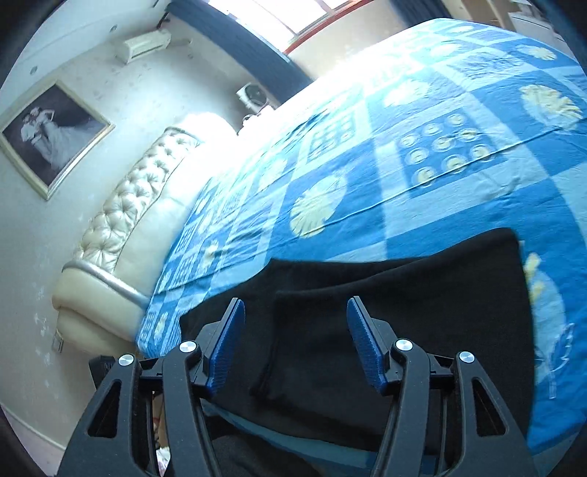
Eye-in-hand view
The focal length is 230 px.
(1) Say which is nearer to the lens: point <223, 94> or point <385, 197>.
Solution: Point <385, 197> is nearer.
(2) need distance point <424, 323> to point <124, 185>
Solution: Just about 160.5 cm.
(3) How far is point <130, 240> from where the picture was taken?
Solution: Roughly 100.1 cm.
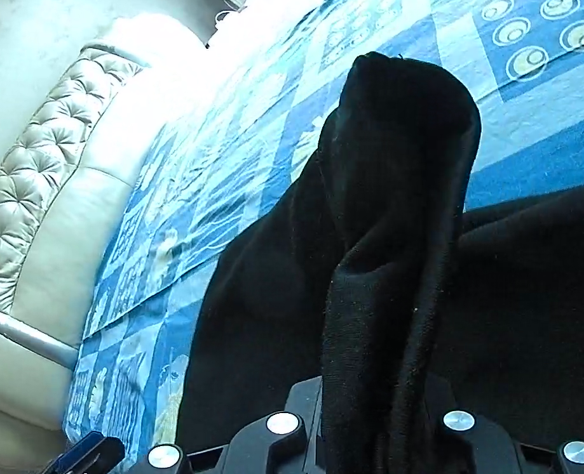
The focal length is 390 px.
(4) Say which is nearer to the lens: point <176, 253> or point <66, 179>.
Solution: Point <176, 253> is nearer.
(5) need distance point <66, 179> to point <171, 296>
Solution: Just about 98.5 cm.
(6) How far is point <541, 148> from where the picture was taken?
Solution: Roughly 17.5 cm.
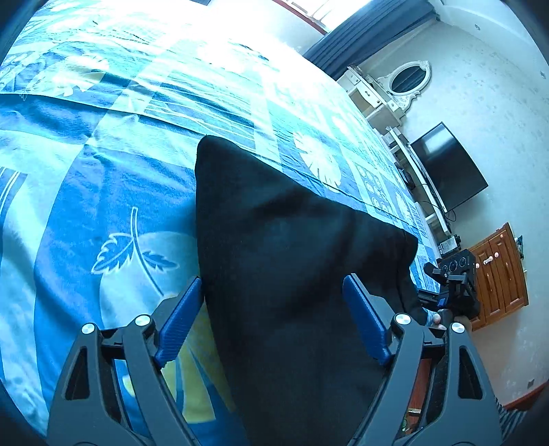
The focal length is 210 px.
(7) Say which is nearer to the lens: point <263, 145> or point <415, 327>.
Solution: Point <415, 327> is nearer.
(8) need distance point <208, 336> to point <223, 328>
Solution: Just about 1.6 cm.
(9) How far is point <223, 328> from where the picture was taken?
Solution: Roughly 11.5 cm.
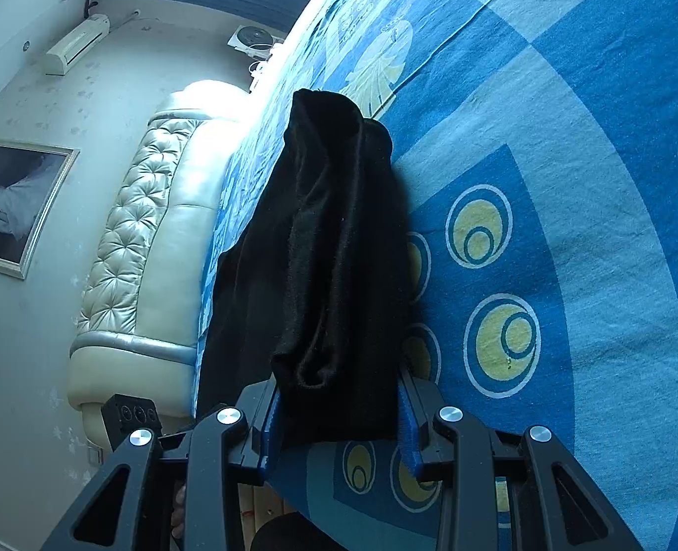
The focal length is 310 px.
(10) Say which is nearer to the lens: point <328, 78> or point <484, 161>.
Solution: Point <484, 161> is nearer.
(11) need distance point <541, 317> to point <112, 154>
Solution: Just about 202.0 cm.
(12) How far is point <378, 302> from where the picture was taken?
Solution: Roughly 11.6 cm.
